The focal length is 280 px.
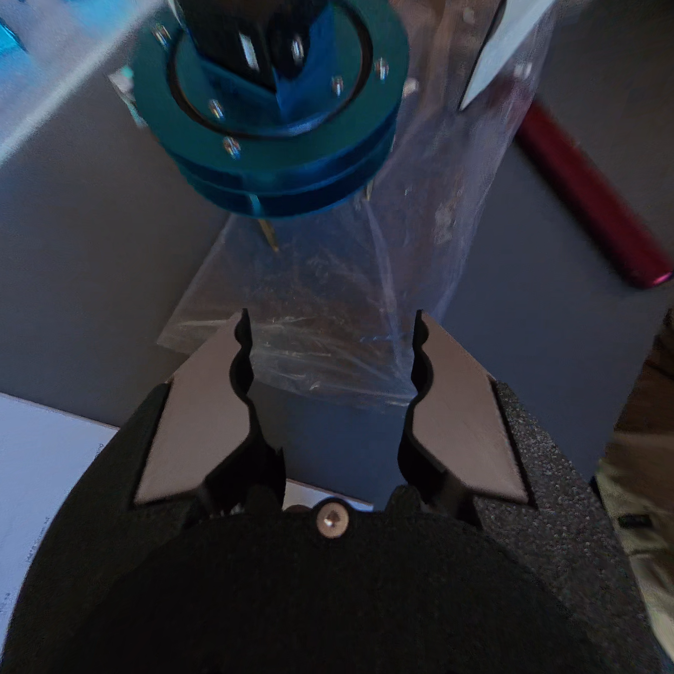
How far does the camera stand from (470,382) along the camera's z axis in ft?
0.29

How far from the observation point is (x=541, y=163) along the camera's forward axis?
0.19 m

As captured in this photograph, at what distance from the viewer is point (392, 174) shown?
0.19 metres

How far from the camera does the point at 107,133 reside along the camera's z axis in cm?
20.8

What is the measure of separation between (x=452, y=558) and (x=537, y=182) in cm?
23.3

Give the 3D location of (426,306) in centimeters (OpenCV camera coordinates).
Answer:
(5.5, -1.9, 17.5)

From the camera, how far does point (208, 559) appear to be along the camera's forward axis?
47mm

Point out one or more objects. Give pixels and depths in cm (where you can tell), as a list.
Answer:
- clear plastic bag (310, 321)
- white sheet (47, 474): 15.7 cm
- grey table (91, 273): 18.5 cm
- red cylinder (590, 204): 17.2 cm

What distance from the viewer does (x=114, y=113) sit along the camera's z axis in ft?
0.70

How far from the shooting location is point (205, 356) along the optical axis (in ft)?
0.32

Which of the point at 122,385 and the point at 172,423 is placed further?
the point at 122,385

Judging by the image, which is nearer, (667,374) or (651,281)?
(651,281)

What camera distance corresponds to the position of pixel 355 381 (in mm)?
167

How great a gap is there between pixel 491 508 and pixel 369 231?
0.542 ft

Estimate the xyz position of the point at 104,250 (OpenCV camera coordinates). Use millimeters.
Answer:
(-155, -58, 188)

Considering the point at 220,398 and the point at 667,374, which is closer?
the point at 220,398

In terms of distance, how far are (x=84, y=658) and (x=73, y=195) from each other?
0.860 ft

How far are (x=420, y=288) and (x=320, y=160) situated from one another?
0.10 metres
